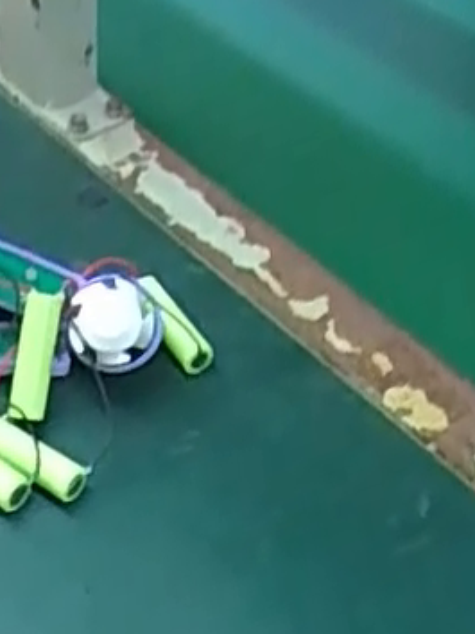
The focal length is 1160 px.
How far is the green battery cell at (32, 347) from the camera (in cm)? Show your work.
Edges: (45, 293), (24, 420)
Physical size ≈ 5.1 cm
Size in pixels = √((45 - 24)² + (420 - 293)²) = 129 px
Depth = focal length × physical size / size in pixels = 1160 × 5.1 / 129 = 45.9 cm
